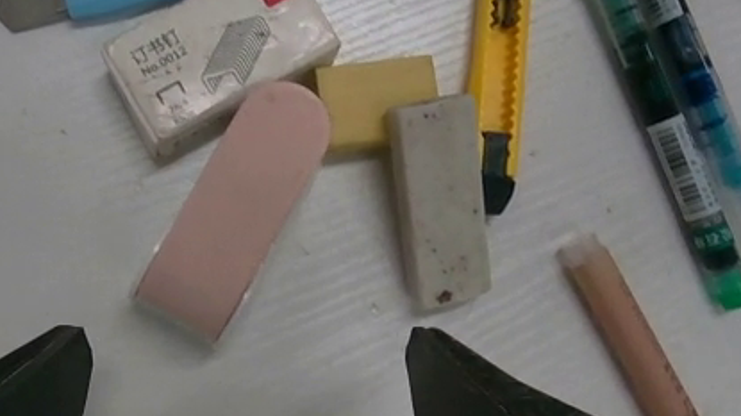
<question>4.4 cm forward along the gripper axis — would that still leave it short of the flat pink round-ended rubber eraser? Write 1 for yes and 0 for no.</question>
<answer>0</answer>
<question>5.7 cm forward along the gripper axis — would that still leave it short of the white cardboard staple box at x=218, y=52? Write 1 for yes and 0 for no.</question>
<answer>1</answer>
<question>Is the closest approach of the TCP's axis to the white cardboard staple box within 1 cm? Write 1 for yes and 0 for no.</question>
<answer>0</answer>
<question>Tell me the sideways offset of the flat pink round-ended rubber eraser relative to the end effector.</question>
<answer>0.3 cm left</answer>
